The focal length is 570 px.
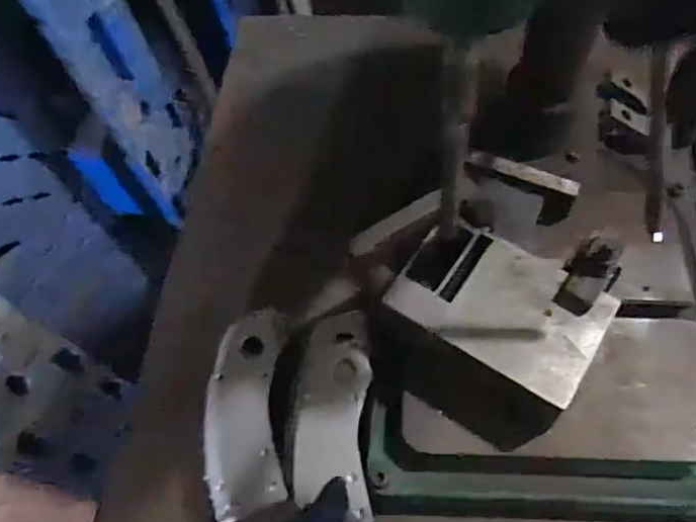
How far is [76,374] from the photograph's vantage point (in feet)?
2.597

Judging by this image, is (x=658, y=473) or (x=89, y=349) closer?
(x=658, y=473)

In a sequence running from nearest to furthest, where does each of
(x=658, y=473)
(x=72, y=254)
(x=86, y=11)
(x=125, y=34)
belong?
(x=658, y=473) → (x=86, y=11) → (x=125, y=34) → (x=72, y=254)

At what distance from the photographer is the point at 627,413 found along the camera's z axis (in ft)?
1.719

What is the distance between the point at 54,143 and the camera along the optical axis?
0.865m

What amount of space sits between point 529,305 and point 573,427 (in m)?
0.137

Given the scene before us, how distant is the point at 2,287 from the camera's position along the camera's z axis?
2.774 ft

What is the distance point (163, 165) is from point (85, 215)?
14.3cm

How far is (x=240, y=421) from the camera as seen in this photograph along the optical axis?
0.539m

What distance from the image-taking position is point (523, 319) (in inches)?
19.36

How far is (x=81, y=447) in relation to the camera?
0.819m

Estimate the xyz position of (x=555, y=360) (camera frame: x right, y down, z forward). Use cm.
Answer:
(17.8, 8.4, 46.6)

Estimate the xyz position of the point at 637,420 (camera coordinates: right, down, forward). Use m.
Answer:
(0.279, 0.153, 0.519)

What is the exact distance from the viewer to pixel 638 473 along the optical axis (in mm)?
516

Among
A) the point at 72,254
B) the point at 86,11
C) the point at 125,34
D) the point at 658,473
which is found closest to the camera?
the point at 658,473

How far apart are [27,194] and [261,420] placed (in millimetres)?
529

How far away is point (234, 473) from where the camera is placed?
0.527 m

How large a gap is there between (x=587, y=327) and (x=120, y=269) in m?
0.831

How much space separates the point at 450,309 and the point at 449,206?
97 millimetres

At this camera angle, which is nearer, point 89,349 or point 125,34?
point 125,34

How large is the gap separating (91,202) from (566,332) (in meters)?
0.780

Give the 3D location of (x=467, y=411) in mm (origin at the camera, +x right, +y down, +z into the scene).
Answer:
(120, 147, 551)

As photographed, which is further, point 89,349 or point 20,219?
point 89,349
